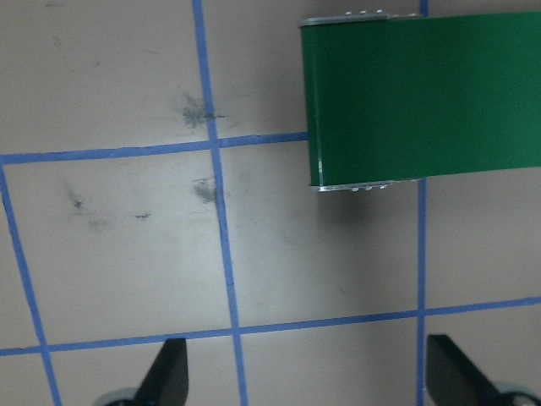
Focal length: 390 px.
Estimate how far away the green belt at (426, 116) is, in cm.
37.0
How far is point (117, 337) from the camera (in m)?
0.50
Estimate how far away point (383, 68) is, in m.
0.37
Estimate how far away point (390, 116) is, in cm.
38.1
